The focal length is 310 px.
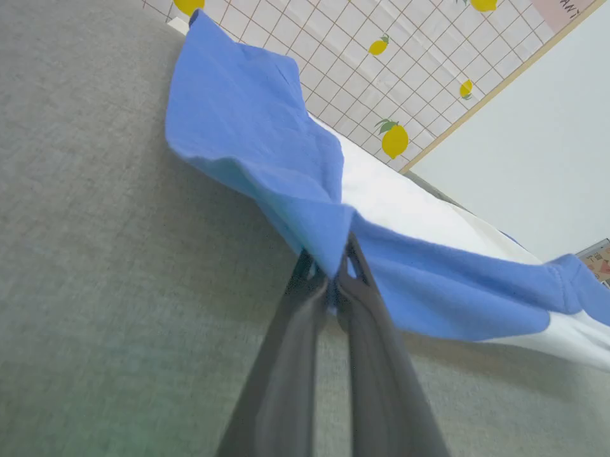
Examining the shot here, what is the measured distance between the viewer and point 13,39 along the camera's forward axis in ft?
0.49

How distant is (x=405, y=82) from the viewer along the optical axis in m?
0.73

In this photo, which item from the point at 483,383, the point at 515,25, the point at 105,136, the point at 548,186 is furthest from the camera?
the point at 548,186

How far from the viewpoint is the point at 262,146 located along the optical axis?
0.20 meters

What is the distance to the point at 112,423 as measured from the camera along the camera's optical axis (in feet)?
0.30

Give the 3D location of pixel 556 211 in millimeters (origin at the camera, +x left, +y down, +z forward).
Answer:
(-1056, -73, 1245)

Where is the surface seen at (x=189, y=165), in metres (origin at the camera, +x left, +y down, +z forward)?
(0.060, -0.033, 0.163)

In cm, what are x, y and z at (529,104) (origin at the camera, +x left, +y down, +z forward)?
(-70.5, -39.1, 92.4)

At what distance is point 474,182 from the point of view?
46.07 inches

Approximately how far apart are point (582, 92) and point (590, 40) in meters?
0.16

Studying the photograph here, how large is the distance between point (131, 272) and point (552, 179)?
144.2cm

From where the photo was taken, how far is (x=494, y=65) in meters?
0.68

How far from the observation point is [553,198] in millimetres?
1200

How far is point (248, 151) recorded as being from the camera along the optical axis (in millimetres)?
189

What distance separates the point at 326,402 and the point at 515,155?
1235 mm

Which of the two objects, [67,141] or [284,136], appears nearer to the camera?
[67,141]

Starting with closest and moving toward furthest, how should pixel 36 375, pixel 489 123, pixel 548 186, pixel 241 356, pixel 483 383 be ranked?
pixel 36 375, pixel 241 356, pixel 483 383, pixel 489 123, pixel 548 186

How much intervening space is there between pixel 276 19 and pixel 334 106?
237 millimetres

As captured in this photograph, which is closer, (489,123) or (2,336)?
(2,336)

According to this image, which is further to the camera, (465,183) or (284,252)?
(465,183)

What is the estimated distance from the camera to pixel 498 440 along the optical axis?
175 mm

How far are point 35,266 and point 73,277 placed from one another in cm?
1.1

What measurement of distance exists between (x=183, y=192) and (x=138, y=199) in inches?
0.82
